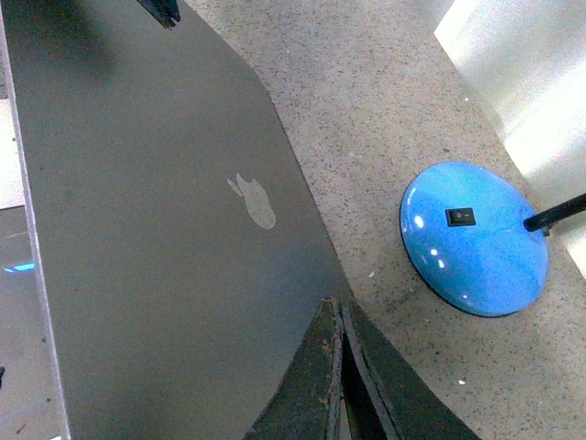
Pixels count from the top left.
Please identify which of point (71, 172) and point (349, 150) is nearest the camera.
point (71, 172)

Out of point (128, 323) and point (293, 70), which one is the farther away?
point (293, 70)

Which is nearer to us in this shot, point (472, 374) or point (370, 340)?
point (370, 340)

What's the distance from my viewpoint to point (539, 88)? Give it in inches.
15.4 inches

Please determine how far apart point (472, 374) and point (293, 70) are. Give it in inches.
11.8 inches

